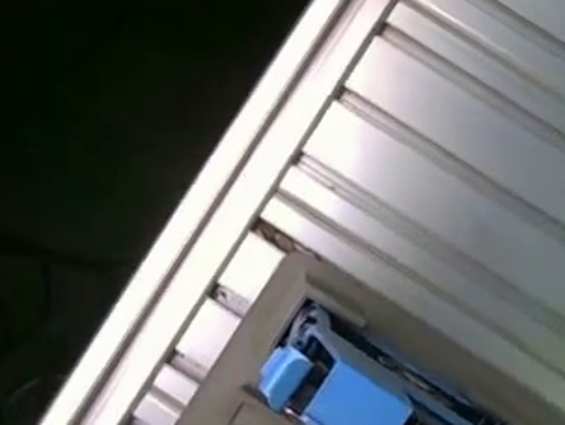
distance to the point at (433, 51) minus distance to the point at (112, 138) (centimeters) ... -85.7
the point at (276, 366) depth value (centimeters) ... 22.2
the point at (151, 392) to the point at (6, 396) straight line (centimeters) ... 96.4
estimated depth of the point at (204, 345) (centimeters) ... 37.8
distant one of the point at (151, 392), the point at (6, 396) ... point at (6, 396)
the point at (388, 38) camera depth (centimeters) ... 38.0
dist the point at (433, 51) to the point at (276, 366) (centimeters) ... 21.6
